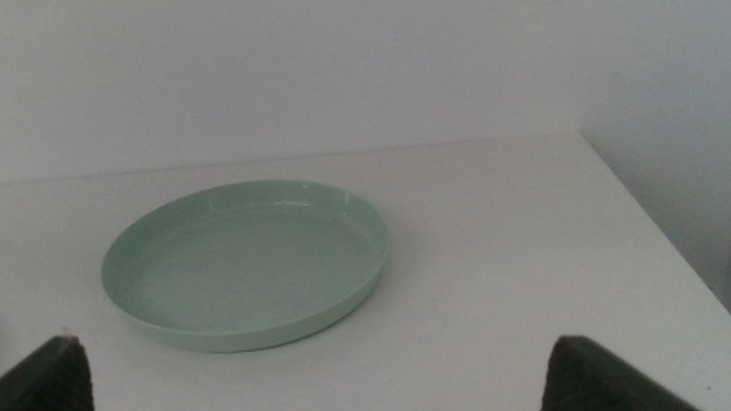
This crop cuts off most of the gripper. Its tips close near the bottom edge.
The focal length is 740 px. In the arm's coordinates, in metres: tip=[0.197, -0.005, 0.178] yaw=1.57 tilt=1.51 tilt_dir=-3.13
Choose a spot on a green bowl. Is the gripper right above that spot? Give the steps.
Green bowl: at (247, 262)
Going straight down, the gripper lands: below the image
Offset right in the image ≈ -0.045 m
Offset up in the image ≈ 0.335 m
Image right, in the arm's axes = (cos(yaw), sin(yaw)) = (cos(1.57), sin(1.57)) = (0.001, 1.000)
Image up, in the arm's axes = (-sin(yaw), cos(yaw)) = (-1.000, 0.001)
Move = offset right · image right + offset up · image up = -0.045 · (0.001, 1.000) + 0.335 · (-1.000, 0.001) = (-0.335, -0.045) m
Goal = tip + move = (0.197, -0.005) + (-0.335, -0.045) = (-0.138, -0.050) m
Length of the move = √((-0.335)² + (-0.045)²) = 0.338 m
Lined up (within 0.02 m)? 0.338 ≥ 0.02, so no
